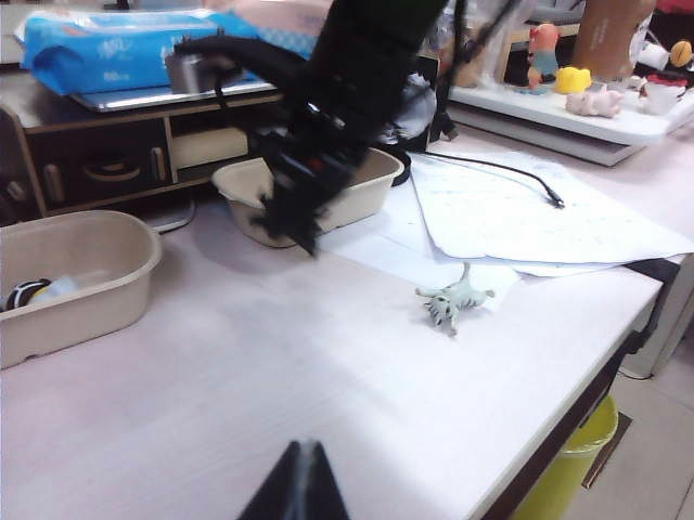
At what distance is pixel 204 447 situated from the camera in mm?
261

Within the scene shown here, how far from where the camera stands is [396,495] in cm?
24.4

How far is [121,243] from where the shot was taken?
1.211 feet

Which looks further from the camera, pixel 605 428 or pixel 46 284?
pixel 605 428

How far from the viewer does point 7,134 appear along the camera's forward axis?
36.2 centimetres

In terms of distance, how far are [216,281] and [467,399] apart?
0.691 ft

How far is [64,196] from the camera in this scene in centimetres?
37.4

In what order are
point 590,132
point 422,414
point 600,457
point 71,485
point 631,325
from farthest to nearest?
point 600,457 → point 590,132 → point 631,325 → point 422,414 → point 71,485

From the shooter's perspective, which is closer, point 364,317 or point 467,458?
point 467,458

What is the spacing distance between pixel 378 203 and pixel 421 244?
66mm

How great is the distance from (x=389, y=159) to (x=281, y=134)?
0.24 meters

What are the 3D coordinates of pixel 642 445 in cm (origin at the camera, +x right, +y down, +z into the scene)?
(65.8, 42.5, 113.6)

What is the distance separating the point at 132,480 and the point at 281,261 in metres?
0.21

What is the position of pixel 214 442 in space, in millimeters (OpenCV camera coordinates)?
(-76, 97, 264)

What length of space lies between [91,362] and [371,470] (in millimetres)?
186

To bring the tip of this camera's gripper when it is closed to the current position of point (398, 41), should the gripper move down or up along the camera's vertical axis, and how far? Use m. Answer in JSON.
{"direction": "up", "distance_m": 0.153}

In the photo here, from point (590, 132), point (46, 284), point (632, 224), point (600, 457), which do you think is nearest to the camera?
point (46, 284)

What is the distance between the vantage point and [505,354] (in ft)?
1.10

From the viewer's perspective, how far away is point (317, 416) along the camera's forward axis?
282mm

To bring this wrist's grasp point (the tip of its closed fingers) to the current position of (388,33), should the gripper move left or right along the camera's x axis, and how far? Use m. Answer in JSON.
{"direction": "right", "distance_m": 0.026}

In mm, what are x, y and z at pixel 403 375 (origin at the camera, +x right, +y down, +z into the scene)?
(30, 73, 313)

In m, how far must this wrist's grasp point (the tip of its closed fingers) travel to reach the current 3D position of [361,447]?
0.18

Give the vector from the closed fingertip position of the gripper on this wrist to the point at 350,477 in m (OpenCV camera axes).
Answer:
(0.006, 0.072, 0.156)

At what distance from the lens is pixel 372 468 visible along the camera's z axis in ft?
0.84

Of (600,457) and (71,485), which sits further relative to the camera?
(600,457)

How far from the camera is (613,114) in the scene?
653mm

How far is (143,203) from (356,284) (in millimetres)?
231
